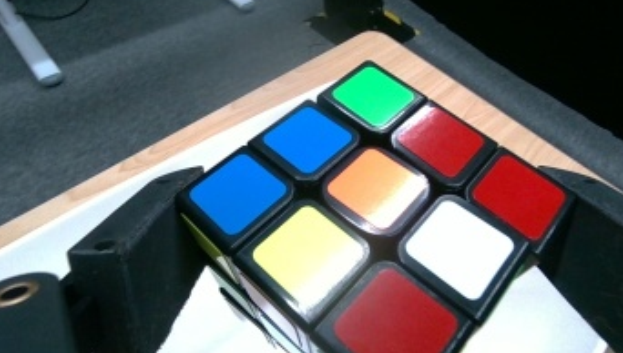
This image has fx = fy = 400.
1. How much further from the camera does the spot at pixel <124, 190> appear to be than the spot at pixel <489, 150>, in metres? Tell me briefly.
It's 0.104 m deeper.
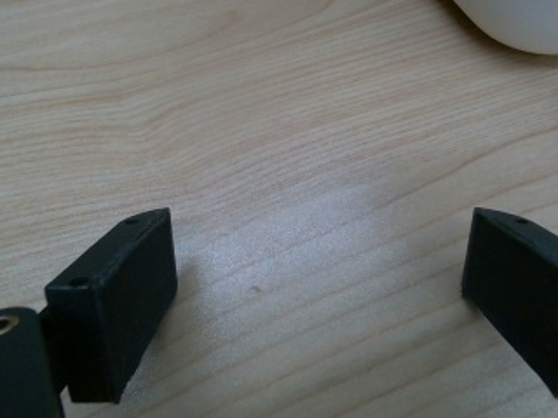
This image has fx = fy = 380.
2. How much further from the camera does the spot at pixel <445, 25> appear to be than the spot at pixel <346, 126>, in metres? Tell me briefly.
It's 0.025 m deeper.
